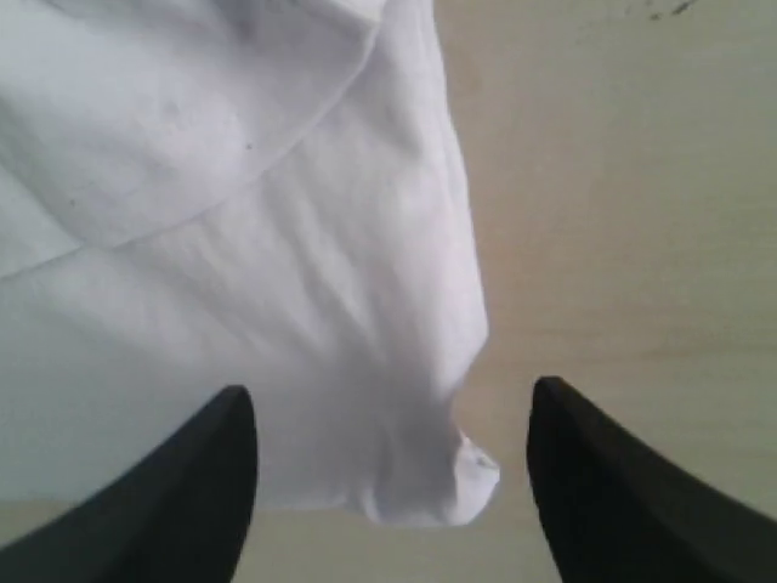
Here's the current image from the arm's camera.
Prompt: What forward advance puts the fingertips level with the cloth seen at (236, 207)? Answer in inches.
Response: 1.5 inches.

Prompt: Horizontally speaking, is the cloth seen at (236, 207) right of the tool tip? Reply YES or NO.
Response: NO.

